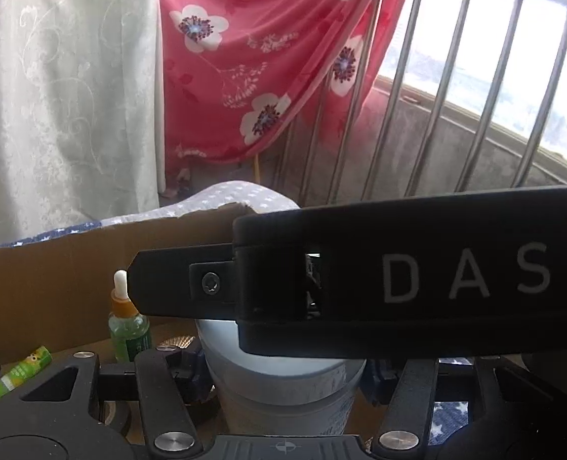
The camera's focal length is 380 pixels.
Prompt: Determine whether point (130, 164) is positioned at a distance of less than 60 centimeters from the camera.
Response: No.

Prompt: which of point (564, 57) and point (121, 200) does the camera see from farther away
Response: Point (121, 200).

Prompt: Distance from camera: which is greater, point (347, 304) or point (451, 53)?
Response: Point (451, 53).

